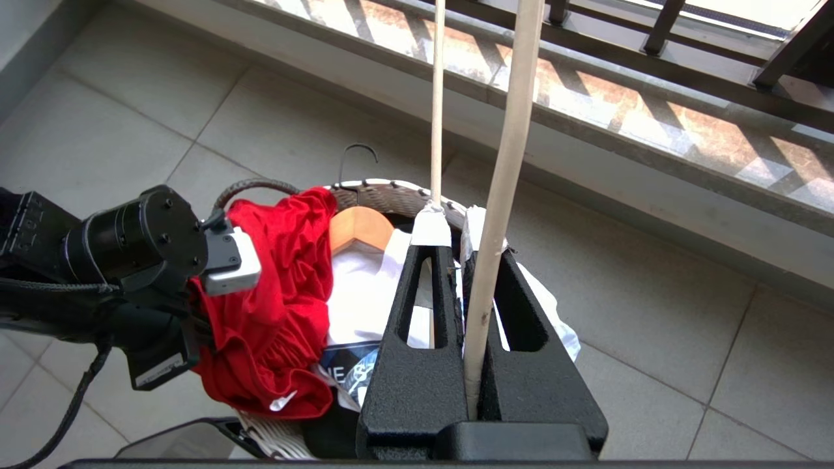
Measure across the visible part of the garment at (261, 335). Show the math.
Physical span ≈ 21.1 cm
Edge pixels: (260, 413), (265, 205)
Apparent span = sqrt((265 - 260)^2 + (413 - 205)^2) = 208 px
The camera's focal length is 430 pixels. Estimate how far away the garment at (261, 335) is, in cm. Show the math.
Depth = focal length * physical span / apparent span = 430 * 21.1 / 208 = 43.6 cm
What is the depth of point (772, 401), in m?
0.654
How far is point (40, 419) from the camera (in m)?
0.868
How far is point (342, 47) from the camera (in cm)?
72.0
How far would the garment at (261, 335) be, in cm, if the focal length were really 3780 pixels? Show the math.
Depth = focal length * physical span / apparent span = 3780 * 21.1 / 208 = 383.5 cm
